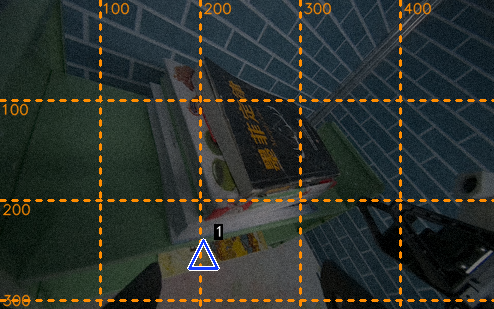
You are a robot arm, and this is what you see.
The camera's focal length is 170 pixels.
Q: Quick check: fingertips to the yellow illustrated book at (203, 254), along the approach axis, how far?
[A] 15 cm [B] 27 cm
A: A
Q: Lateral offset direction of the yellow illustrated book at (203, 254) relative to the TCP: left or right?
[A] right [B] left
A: B
